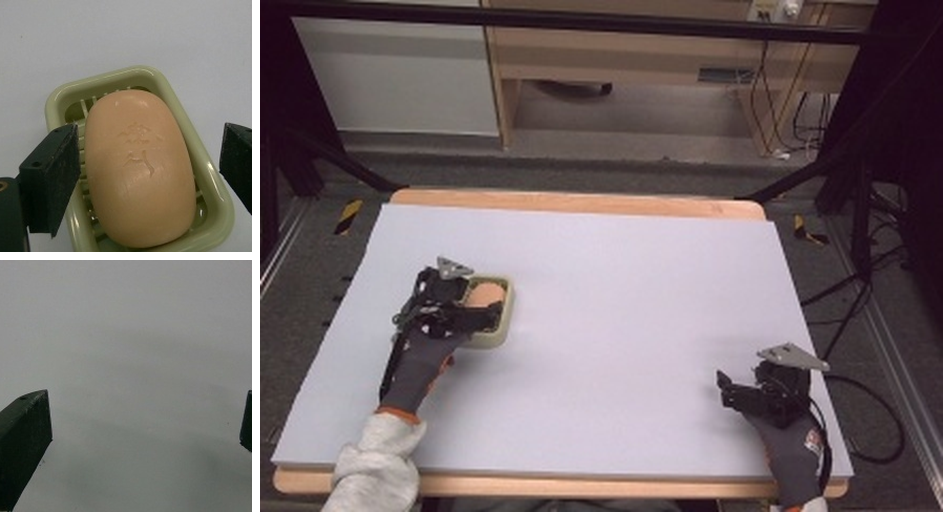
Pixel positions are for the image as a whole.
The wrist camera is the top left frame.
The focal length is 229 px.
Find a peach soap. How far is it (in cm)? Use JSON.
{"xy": [140, 169], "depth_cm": 10.9}
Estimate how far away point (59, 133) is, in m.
0.09
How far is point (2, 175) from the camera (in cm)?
15.7
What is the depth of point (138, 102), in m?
0.13
